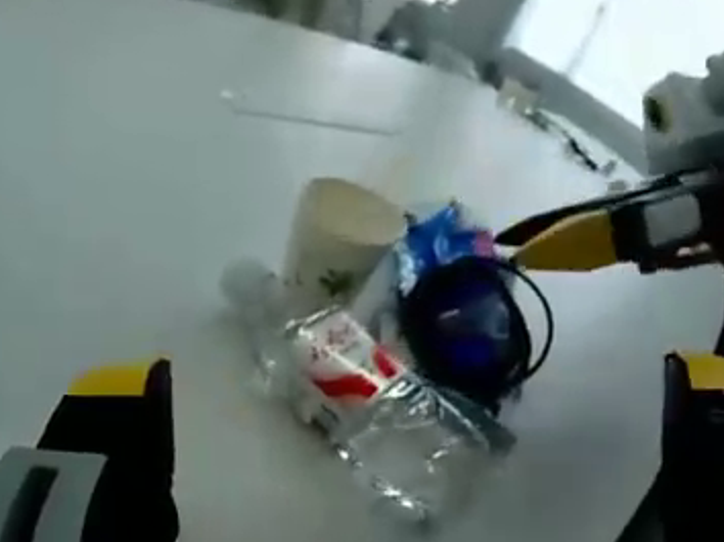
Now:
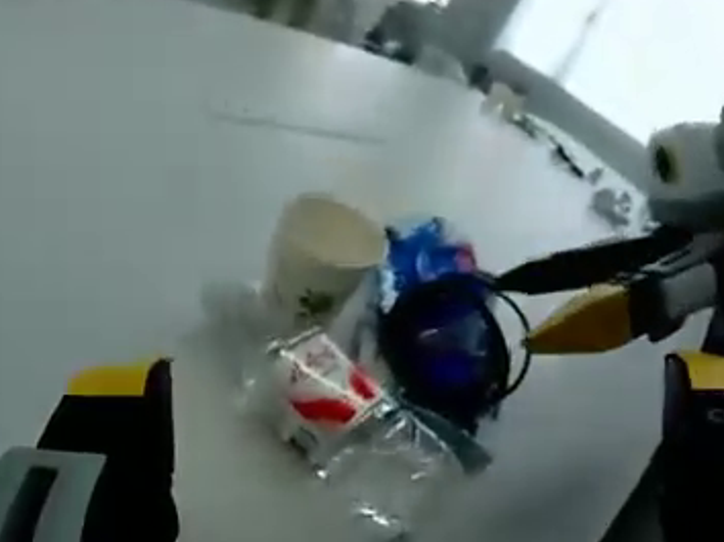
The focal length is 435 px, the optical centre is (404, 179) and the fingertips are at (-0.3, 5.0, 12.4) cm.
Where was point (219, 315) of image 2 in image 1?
[237, 300]
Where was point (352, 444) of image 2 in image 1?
[375, 422]
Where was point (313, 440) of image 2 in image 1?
[335, 420]
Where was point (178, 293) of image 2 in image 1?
[196, 280]
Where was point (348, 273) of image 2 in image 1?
[368, 250]
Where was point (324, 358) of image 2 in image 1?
[345, 336]
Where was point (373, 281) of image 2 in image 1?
[392, 265]
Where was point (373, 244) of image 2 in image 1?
[392, 222]
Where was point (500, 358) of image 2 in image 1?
[521, 341]
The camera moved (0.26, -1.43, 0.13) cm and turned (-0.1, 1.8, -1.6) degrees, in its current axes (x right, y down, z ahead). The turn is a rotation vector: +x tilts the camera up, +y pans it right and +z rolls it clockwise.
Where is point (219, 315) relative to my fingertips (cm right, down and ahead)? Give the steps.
Match in image 1: (237, 300)
Lens distortion: too large to triangulate
Estimated depth ≈ 22.4 cm
Right of the camera ≈ -10.6 cm
Down from the camera ≈ 7.7 cm
Offset = (right, down, depth) - fingertips = (-10.6, 7.7, 22.4) - (-0.3, 5.0, 12.4) = (-10.3, 2.7, 10.0) cm
Between the fingers? no
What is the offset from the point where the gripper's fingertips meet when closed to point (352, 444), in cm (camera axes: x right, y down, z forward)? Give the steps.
Match in image 1: (375, 422)
Lens distortion: too large to triangulate
Estimated depth ≈ 17.6 cm
Right of the camera ≈ -2.4 cm
Down from the camera ≈ 12.5 cm
Offset = (right, down, depth) - fingertips = (-2.4, 12.5, 17.6) - (-0.3, 5.0, 12.4) = (-2.1, 7.5, 5.2) cm
Between the fingers? no
